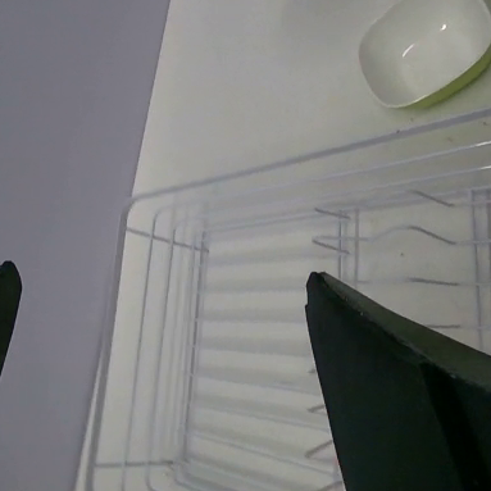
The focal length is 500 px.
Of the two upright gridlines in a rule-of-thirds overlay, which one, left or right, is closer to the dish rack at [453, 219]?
right
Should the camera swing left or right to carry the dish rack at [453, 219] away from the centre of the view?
left
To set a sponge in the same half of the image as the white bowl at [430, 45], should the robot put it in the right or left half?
right
